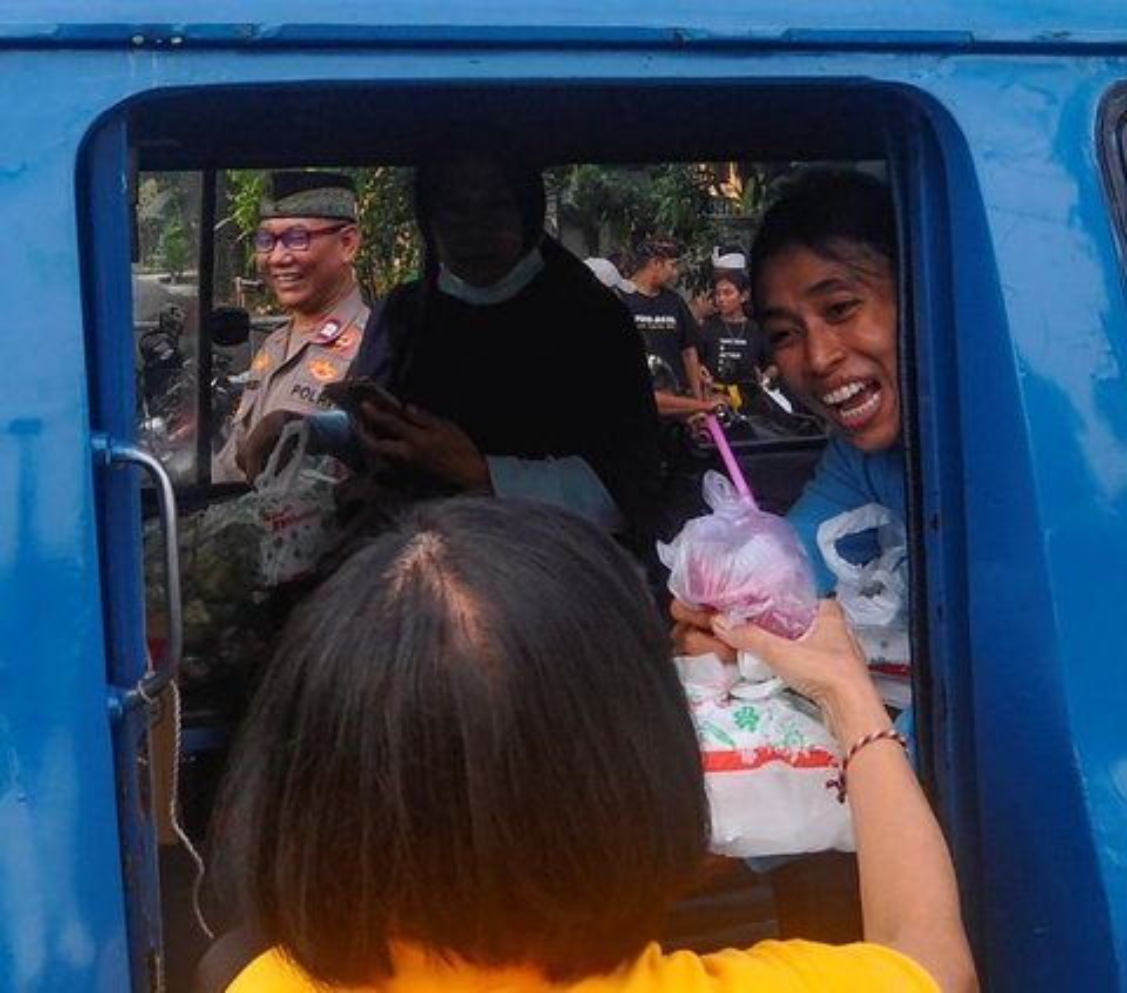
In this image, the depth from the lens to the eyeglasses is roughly 4.18 meters.
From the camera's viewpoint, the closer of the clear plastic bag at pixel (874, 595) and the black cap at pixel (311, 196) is the clear plastic bag.
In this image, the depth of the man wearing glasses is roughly 4.22 meters.
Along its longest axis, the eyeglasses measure 0.17 meters.
